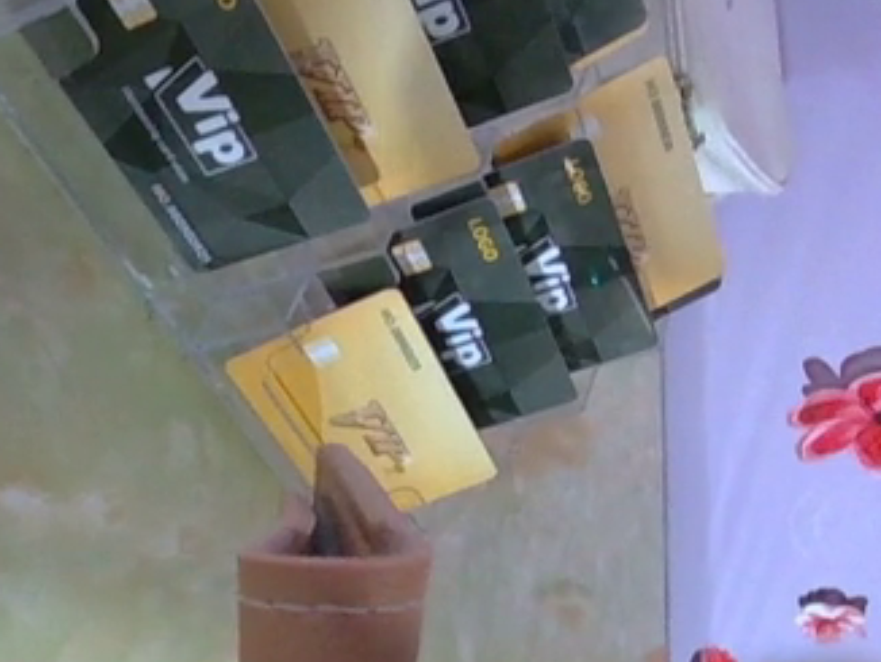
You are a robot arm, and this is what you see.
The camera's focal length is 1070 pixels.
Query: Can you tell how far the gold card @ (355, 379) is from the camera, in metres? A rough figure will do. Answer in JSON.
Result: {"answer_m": 0.31}
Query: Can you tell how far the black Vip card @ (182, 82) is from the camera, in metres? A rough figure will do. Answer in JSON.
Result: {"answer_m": 0.25}
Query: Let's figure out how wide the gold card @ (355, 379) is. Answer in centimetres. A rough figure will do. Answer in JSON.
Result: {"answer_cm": 5}
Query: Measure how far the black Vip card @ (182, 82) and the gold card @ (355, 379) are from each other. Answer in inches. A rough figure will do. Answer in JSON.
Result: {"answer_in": 4}
